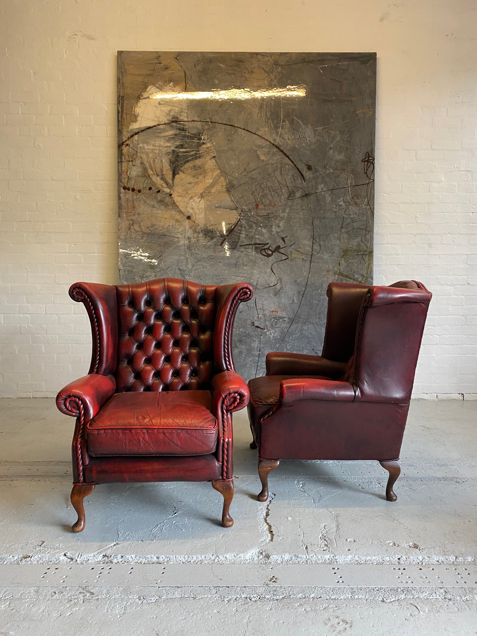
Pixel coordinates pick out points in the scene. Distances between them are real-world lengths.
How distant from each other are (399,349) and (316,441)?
579 millimetres

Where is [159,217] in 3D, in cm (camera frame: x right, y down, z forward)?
(-64, -81, 367)

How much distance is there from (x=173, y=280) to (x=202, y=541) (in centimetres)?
137

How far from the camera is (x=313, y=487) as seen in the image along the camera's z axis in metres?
2.30

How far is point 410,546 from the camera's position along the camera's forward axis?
1.78m

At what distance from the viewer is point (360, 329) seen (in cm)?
207

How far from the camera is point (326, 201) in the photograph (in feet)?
12.1

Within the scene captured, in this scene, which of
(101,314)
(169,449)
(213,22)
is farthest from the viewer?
(213,22)

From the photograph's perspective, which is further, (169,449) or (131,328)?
(131,328)

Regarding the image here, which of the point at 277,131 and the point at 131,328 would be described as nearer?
the point at 131,328

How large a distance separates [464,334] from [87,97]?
3.68 metres

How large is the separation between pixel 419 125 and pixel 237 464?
3.05 metres

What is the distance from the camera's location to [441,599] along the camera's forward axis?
1499 mm

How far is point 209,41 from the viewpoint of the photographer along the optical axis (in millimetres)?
3623

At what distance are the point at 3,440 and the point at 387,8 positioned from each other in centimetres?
430

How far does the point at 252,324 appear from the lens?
375cm

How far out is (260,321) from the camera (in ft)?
12.3

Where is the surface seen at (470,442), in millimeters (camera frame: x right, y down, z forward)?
(1473, 792, 2863)

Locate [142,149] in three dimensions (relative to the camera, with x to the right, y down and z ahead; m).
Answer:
(-0.77, -1.36, 3.64)

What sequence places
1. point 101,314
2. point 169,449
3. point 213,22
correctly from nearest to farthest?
point 169,449, point 101,314, point 213,22

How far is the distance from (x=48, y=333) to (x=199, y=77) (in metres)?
2.44

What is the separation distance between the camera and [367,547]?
5.81 feet

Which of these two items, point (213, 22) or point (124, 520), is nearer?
point (124, 520)
